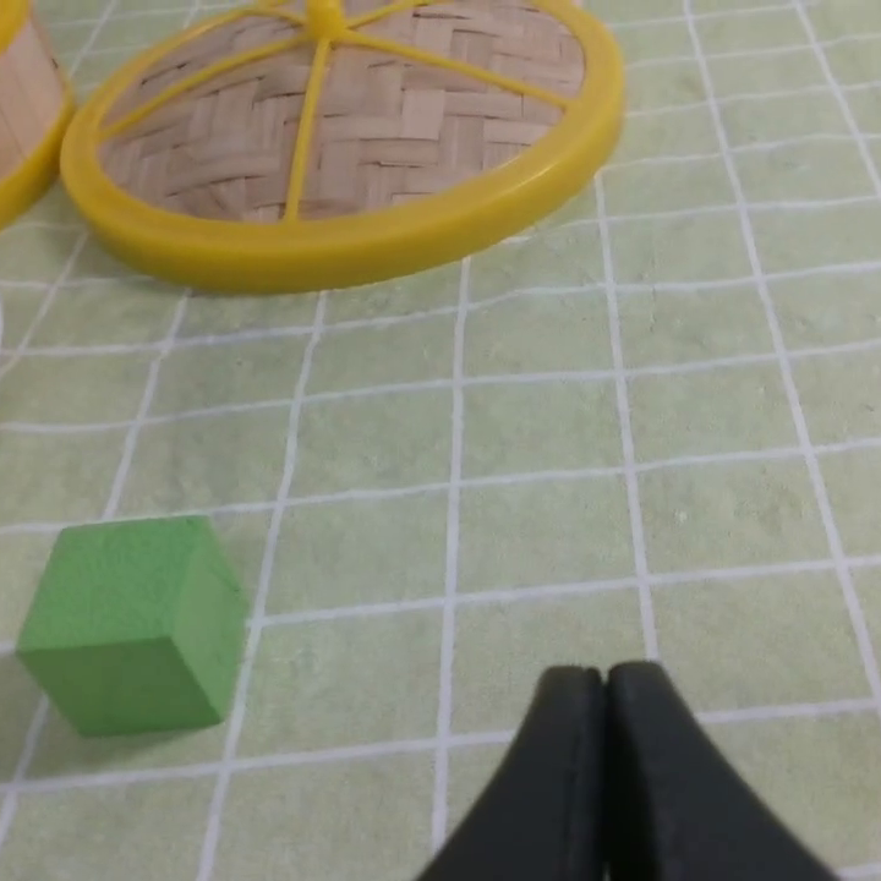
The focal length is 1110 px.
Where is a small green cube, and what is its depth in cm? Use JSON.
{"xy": [132, 631], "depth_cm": 23.6}
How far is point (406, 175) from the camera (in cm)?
38.7
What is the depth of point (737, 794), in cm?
8.7
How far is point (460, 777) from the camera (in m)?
0.243
